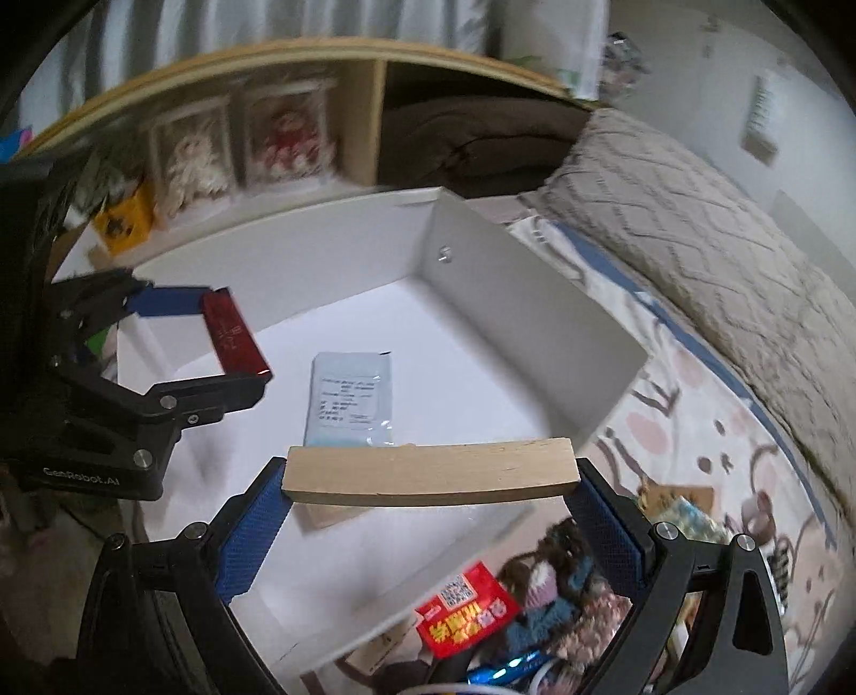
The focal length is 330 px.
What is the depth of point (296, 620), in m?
0.157
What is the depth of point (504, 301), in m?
0.303
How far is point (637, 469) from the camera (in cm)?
27.6
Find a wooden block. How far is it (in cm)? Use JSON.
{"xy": [465, 473], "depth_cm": 9.8}
